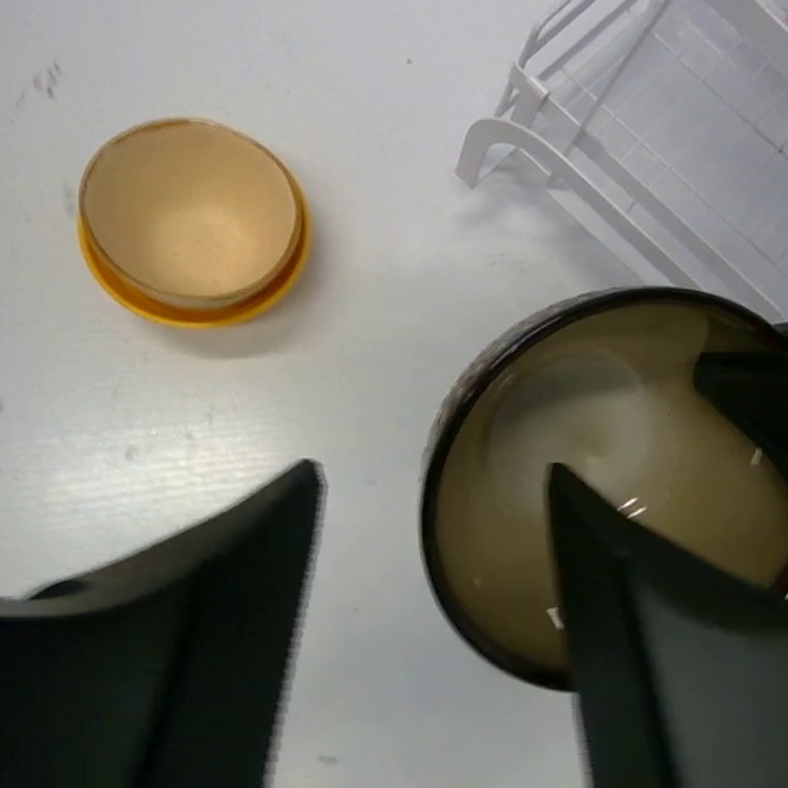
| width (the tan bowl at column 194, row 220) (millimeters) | 115 |
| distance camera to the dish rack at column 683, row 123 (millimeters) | 520 |
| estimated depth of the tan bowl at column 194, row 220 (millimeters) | 397 |
